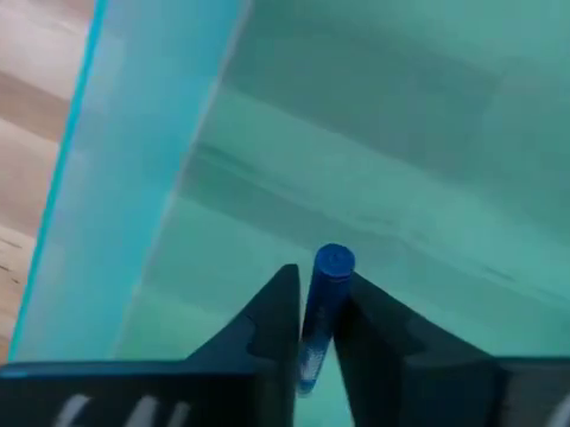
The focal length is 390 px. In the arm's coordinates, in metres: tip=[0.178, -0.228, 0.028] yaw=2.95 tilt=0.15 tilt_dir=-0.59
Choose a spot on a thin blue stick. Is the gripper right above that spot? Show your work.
Thin blue stick: at (324, 291)
Where the gripper would land: (324, 235)
Offset right in the image ~ 0.002 m
Offset up in the image ~ 0.010 m (as if seen from straight overhead; perspective puts the point's pixel below the landing spot)
Image right, in the arm's axes = (cos(yaw), sin(yaw)) = (cos(2.95), sin(2.95)) = (-0.982, 0.190)
Image up, in the arm's axes = (-sin(yaw), cos(yaw)) = (-0.190, -0.982)
Move = offset right * image right + offset up * image up = 0.002 * (-0.982, 0.190) + 0.010 * (-0.190, -0.982) = (-0.004, -0.009) m
Target = tip + move = (0.178, -0.228) + (-0.004, -0.009) = (0.174, -0.237) m
Distance to move = sqrt((-0.004)**2 + (-0.009)**2) = 0.010 m
Lined up (within 0.02 m)? 0.010 < 0.02, so yes
